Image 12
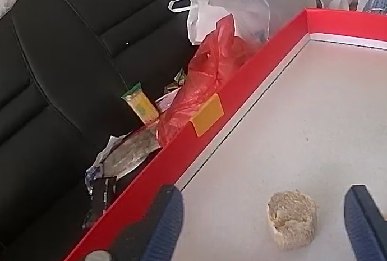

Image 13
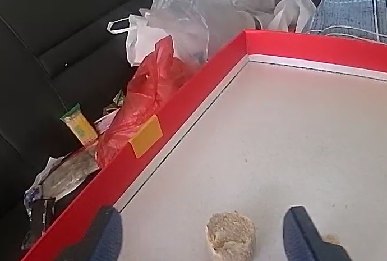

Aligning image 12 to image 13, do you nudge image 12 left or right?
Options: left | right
left
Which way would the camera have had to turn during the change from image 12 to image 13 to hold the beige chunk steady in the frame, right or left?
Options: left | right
left
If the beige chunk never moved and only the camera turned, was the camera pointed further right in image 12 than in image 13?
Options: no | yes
no
